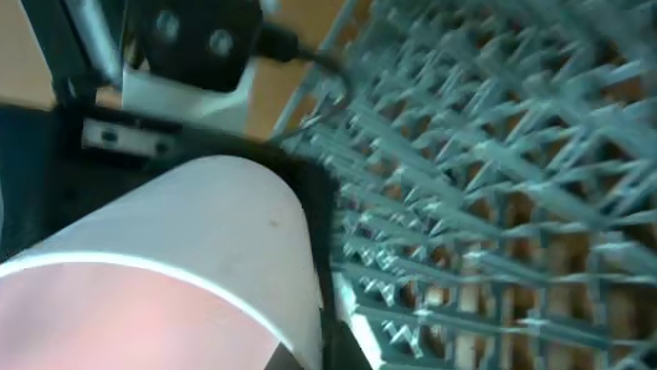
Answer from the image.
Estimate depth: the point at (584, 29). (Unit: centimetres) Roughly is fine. 33 cm
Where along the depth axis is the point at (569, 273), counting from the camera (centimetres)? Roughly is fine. 28 cm
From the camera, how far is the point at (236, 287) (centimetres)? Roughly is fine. 7 cm
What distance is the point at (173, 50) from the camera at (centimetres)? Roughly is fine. 15 cm
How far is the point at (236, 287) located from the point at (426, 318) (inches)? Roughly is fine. 9 in
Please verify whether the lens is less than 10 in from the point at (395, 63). No
